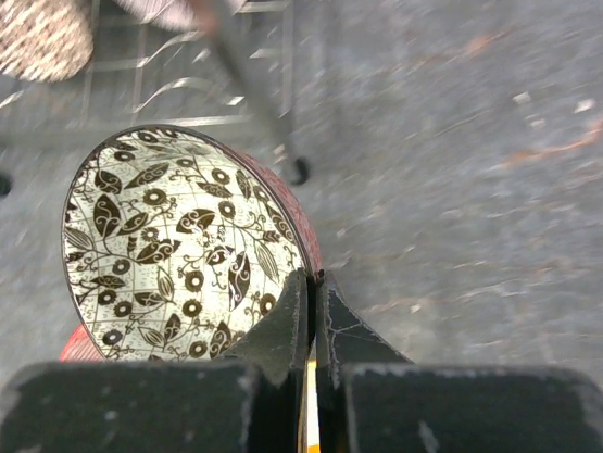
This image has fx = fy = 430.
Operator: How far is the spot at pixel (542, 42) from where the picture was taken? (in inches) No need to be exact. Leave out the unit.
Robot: 13
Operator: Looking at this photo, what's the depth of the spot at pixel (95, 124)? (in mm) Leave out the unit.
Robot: 375
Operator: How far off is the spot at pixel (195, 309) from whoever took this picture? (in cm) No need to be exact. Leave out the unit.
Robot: 20
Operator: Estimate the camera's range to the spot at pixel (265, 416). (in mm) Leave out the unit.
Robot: 39
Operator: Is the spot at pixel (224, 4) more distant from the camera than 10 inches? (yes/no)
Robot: no
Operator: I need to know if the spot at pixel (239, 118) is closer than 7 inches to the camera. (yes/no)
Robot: no
